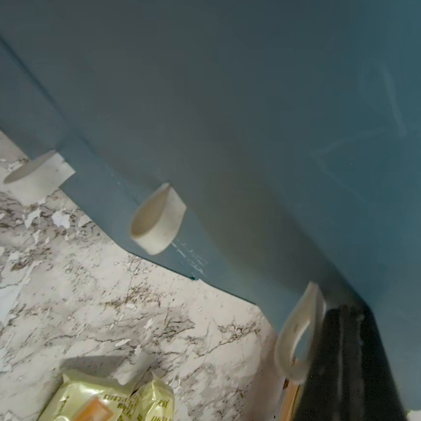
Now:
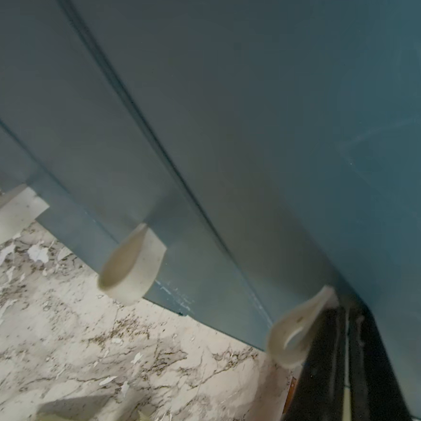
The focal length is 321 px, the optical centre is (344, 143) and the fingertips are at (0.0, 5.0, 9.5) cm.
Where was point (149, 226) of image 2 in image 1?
[171, 186]
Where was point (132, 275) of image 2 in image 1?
[157, 227]
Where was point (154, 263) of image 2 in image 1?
[176, 219]
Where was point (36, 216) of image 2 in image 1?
[62, 182]
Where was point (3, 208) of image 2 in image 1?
[35, 171]
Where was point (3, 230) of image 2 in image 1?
[35, 190]
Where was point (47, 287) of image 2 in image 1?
[69, 251]
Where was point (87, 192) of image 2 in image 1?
[115, 154]
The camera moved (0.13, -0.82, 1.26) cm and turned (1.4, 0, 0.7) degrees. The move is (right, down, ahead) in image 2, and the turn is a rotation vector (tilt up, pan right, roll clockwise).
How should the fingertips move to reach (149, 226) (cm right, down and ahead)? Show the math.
In image 1: (171, 186)
Lens distortion: small
Corrected for the turn = (171, 186) rotated by (-1.4, 0, -0.7) degrees = (171, 196)
Disparity in y = 196 - 226 = -30 px
Pixels from centre = 196 - 143 = 53 px
Depth = (focal length * move down - pixels from centre * move ahead) / disparity = (321 * (-0.82) - 53 * 1.26) / (-30) = (-263.22 - 66.78) / (-30) = -330 / (-30) = 11.0 cm
Right of the camera = (x - centre x) * depth / focal length = (149 - 344) * 11.0 / 321 = -6.7 cm
Down from the camera = (y - centre y) * depth / focal length = (226 - 143) * 11.0 / 321 = 2.8 cm
From the fingertips = (right, down, depth) - fingertips = (-6.7, 2.8, 11.0) - (0.0, 5.0, 9.5) = (-6.7, -2.2, 1.5) cm
Between the fingers? no
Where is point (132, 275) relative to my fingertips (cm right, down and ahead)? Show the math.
In image 1: (157, 227)
Lens distortion: small
Corrected for the turn = (157, 227) rotated by (-1.4, 0, -0.7) degrees = (157, 238)
Disparity in y = 238 - 275 = -37 px
Pixels from centre = 238 - 143 = 95 px
Depth = (focal length * move down - pixels from centre * move ahead) / disparity = (321 * (-0.82) - 95 * 1.26) / (-37) = (-263.22 - 119.7) / (-37) = -382.92 / (-37) = 10.3 cm
Right of the camera ≈ -6.8 cm
Down from the camera ≈ 4.0 cm
From the fingertips = (right, down, depth) - fingertips = (-6.8, 4.0, 10.3) - (0.0, 5.0, 9.5) = (-6.8, -1.0, 0.8) cm
Between the fingers? no
